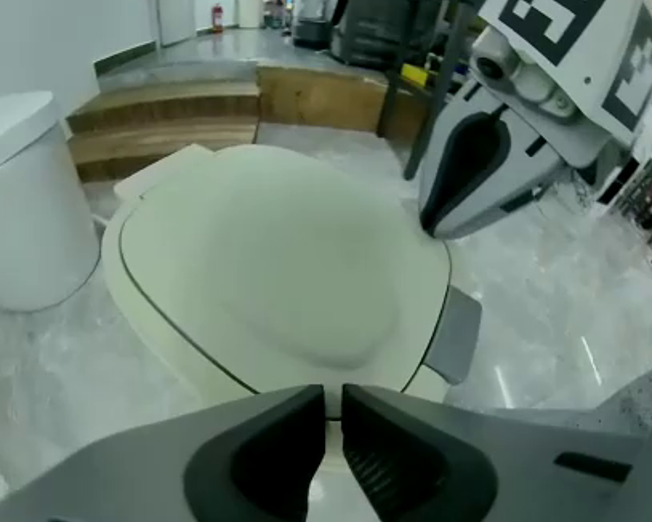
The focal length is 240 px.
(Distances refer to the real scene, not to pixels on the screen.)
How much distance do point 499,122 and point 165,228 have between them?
0.235 meters

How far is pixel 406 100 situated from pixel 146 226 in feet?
4.149

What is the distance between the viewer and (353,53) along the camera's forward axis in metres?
1.217

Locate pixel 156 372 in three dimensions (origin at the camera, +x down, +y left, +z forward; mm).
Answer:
(247, 382, 451)

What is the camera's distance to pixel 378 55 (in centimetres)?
122.4

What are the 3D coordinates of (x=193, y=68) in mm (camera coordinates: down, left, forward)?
(-1098, 751, 1075)

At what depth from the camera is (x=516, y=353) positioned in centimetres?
56.9

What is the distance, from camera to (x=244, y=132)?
3.092ft

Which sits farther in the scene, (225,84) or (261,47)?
(261,47)

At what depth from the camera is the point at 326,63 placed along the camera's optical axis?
4.119 ft

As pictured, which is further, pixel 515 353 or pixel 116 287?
pixel 515 353

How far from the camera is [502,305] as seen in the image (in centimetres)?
67.4

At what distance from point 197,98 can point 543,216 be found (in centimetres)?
190.4

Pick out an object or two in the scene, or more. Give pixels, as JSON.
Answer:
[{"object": "grey pedal", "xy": [454, 335]}]

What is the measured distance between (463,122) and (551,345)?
33.80 inches

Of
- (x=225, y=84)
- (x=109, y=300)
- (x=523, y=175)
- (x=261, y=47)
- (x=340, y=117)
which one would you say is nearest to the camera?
(x=523, y=175)

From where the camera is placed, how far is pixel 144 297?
12.9 cm

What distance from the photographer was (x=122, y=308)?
127 millimetres
